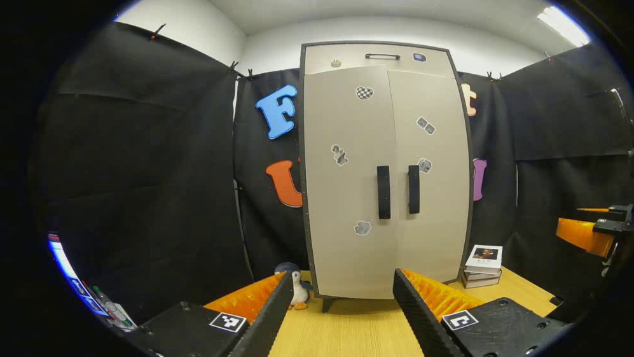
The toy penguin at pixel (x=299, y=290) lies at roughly 700 mm from the camera.
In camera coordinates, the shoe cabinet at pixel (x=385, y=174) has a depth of 431 mm.
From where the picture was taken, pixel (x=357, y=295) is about 520 mm away.
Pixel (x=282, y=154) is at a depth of 1137 mm.
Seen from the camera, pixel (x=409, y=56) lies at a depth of 491 mm.
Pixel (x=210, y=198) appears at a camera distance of 935 mm.
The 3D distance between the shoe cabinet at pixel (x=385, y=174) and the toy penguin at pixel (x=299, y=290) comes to 626 mm.
